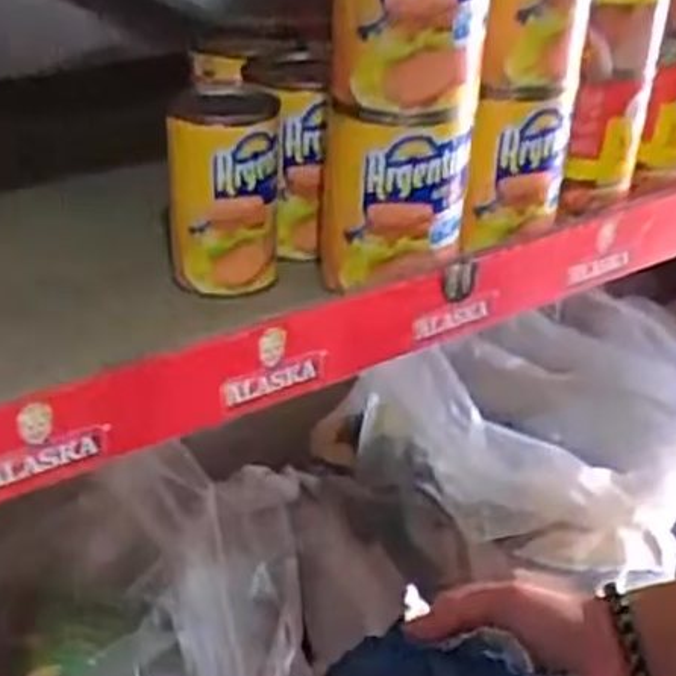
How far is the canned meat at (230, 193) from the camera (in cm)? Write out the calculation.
Endpoints: (226, 87), (224, 298)
True size ≈ 10.2 cm
Apparent size = √((226 − 224)² + (298 − 87)²) = 211 px
Focal length ≈ 1000 px
Depth = focal length × true size / apparent size = 1000 × 10.2 / 211 = 48.3 cm
